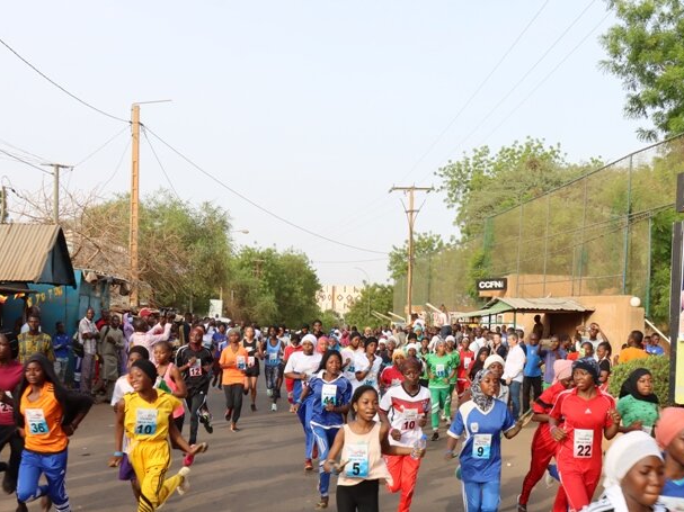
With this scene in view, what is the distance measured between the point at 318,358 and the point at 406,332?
15.5 metres

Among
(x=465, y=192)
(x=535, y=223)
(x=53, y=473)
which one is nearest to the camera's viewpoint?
(x=53, y=473)

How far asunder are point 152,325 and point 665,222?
1298 centimetres

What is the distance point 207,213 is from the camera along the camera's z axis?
55.9 meters

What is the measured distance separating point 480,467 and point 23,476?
3822 millimetres

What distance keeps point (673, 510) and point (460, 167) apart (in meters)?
61.0

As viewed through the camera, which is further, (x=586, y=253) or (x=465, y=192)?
(x=465, y=192)

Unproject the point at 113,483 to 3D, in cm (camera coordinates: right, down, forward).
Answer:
(-261, 259, 1067)

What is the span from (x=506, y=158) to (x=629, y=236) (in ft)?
130

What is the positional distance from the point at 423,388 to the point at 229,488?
265 centimetres

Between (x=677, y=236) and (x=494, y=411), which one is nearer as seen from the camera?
(x=494, y=411)

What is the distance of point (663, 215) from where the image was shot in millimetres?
23540

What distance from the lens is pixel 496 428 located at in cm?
805

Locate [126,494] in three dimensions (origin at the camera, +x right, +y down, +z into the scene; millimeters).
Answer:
(-2299, 2552, 10009)

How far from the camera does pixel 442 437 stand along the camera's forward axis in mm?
15990

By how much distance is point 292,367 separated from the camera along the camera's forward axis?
1360cm

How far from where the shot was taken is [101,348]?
1933 centimetres

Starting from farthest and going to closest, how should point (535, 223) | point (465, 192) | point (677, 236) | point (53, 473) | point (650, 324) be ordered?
point (465, 192) → point (535, 223) → point (650, 324) → point (677, 236) → point (53, 473)

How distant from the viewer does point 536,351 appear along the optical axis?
56.8 ft

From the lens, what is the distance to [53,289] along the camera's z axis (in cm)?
2282

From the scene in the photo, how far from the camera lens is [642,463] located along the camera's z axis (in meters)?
3.87

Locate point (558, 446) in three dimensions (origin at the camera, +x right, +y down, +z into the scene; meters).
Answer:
(1.90, 1.67, 8.23)

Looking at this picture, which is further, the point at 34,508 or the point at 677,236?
the point at 677,236
